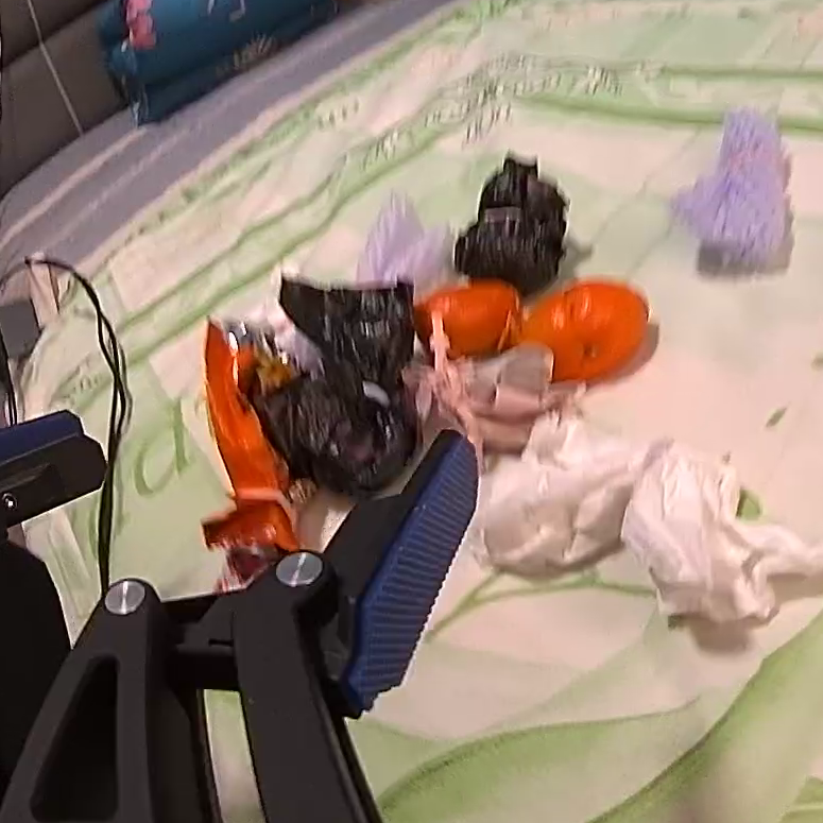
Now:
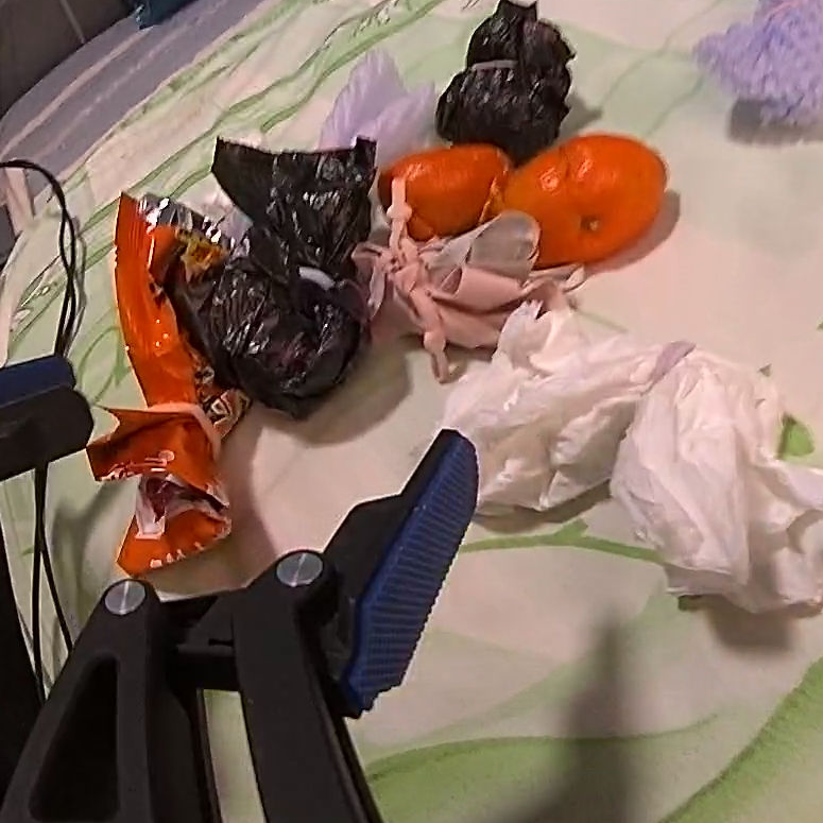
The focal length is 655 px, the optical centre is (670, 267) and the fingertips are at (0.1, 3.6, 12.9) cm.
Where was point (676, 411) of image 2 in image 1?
[662, 485]
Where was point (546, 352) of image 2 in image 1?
[565, 450]
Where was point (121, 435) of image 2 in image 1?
[227, 516]
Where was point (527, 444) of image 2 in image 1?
[555, 514]
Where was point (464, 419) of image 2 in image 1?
[508, 500]
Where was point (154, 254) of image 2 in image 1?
[238, 371]
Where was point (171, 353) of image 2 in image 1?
[257, 451]
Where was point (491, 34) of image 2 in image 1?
[499, 190]
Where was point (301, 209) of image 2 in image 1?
[358, 338]
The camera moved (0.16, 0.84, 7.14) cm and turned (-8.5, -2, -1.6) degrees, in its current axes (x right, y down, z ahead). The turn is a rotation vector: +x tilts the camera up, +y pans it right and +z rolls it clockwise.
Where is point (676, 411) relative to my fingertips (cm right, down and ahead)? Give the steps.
Same point in image 1: (662, 485)
Lens distortion: too large to triangulate
Depth by eye: about 14.2 cm
Right of the camera = (x - centre x) * depth / focal length = (676 - 670) * 14.2 / 655 = 0.1 cm
Down from the camera = (y - centre y) * depth / focal length = (411 - 267) * 14.2 / 655 = 3.1 cm
From the fingertips = (right, down, depth) - fingertips = (0.1, 3.1, 14.2) - (0.1, 3.6, 12.9) = (0.0, -0.5, 1.3) cm
Between the fingers? maybe
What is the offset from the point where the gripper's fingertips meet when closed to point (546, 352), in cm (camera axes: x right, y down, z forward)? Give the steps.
Same point in image 1: (565, 450)
Lens distortion: too large to triangulate
Depth by eye: about 18.4 cm
Right of the camera = (x - centre x) * depth / focal length = (546 - 670) * 18.4 / 655 = -3.5 cm
Down from the camera = (y - centre y) * depth / focal length = (352 - 267) * 18.4 / 655 = 2.4 cm
From the fingertips = (right, down, depth) - fingertips = (-3.5, 2.4, 18.4) - (0.1, 3.6, 12.9) = (-3.6, -1.2, 5.5) cm
Between the fingers? no
